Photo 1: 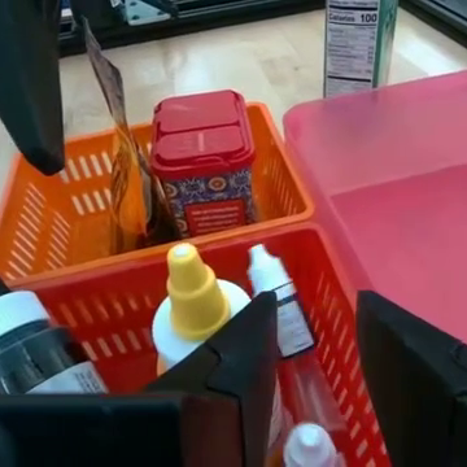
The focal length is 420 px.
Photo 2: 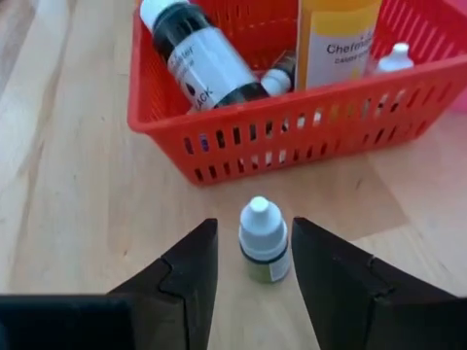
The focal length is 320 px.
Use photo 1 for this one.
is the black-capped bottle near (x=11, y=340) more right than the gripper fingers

No

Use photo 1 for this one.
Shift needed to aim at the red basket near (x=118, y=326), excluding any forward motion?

Left 8.1 centimeters, down 4.8 centimeters

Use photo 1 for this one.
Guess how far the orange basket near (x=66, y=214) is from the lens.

26.5 centimeters

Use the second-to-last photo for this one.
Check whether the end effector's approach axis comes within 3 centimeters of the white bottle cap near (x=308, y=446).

No

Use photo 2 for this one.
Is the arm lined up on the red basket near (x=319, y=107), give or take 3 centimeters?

No

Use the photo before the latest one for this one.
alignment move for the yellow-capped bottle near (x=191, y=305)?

Left 2.9 centimeters, up 0.8 centimeters

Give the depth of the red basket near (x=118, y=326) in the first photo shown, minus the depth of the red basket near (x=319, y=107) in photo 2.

6.3 centimeters

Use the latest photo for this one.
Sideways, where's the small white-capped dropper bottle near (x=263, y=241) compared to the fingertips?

Right 0.3 centimeters

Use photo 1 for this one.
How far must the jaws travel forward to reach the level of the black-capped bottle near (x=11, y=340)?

2.7 centimeters

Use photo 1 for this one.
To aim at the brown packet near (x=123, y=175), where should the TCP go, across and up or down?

Left 8.5 centimeters, up 1.1 centimeters

